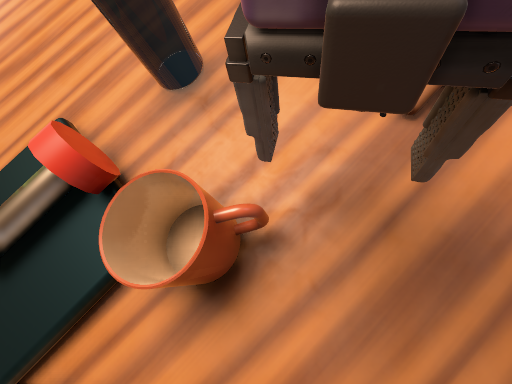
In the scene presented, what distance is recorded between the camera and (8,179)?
1.117ft

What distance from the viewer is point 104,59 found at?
0.412m

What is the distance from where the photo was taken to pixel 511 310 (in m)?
0.208

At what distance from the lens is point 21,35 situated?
0.485 metres

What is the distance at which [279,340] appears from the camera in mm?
237

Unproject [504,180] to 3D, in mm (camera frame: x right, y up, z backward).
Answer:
(226, 10, -238)

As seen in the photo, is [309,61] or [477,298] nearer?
[309,61]

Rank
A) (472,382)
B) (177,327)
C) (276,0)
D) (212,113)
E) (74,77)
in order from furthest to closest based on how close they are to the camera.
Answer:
1. (74,77)
2. (212,113)
3. (177,327)
4. (472,382)
5. (276,0)

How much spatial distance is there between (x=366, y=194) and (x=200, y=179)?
0.182 meters

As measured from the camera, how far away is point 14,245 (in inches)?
12.00

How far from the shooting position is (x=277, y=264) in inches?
10.16

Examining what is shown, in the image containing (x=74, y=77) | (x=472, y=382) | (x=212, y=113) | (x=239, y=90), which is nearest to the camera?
(x=239, y=90)

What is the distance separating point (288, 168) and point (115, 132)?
246 millimetres

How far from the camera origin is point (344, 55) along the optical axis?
0.245 feet

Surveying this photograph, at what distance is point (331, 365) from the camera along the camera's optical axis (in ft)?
0.730

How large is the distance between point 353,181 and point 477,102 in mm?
157

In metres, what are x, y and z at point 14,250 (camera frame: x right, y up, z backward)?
(-0.279, -0.068, -0.302)

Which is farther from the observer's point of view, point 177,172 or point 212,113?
point 212,113

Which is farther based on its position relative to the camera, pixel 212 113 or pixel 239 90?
pixel 212 113

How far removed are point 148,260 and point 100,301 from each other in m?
0.100

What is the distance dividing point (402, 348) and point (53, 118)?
1.713 feet

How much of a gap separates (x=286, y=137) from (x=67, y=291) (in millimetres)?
285

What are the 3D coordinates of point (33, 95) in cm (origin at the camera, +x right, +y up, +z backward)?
(-36.0, 15.6, -42.3)
